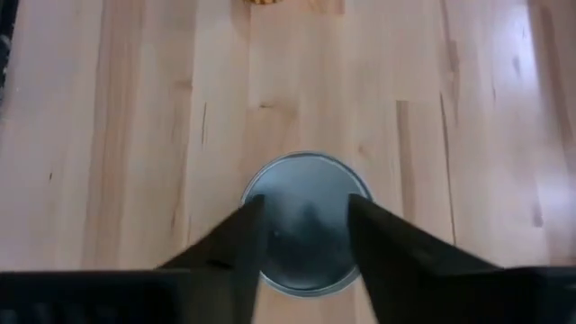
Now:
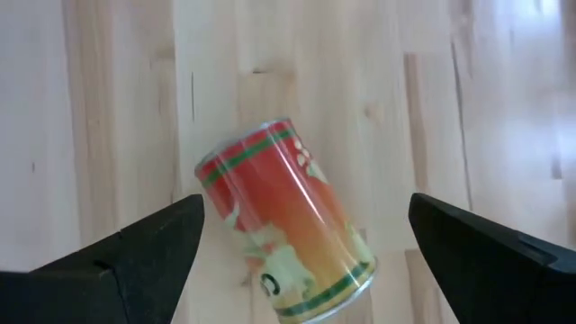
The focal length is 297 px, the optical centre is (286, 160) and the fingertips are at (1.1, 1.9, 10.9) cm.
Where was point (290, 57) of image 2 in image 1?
[294, 96]
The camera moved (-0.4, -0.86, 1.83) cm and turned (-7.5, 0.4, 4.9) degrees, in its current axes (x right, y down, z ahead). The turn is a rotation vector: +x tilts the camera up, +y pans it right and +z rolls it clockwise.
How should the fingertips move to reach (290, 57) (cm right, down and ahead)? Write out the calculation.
Match in image 1: (294, 96)
Lens distortion: small
Corrected for the turn = (294, 96) rotated by (7.5, -0.4, -4.9) degrees = (285, 54)
Disparity in x = 285 - 290 = -5 px, too small to triangulate
Estimated depth ≈ 22.7 cm
Right of the camera = (x - centre x) × depth / focal length = (290 - 286) × 22.7 / 297 = 0.3 cm
Down from the camera = (y - centre y) × depth / focal length = (57 - 160) × 22.7 / 297 = -7.9 cm
Offset = (right, down, depth) - fingertips = (0.3, -7.9, 22.7) - (1.1, 1.9, 10.9) = (-0.8, -9.8, 11.8) cm
Would closing now pinch that exact spot? no
